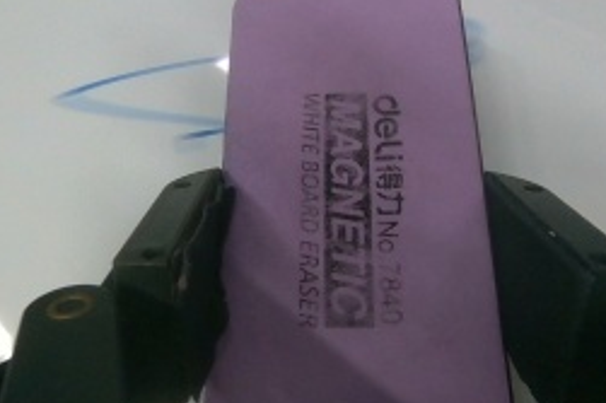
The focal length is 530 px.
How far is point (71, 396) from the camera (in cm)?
5.0
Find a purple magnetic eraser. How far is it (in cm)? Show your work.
Pixel: (358, 387)
Opposite edges: (232, 222), (484, 222)
Span in pixels = 484 - 232 = 252 px
Real span ≈ 4.1 cm
Depth = focal length · real span / span in pixels = 530 · 4.1 / 252 = 8.6 cm
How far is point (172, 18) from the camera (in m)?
0.156
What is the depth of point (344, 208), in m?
0.087
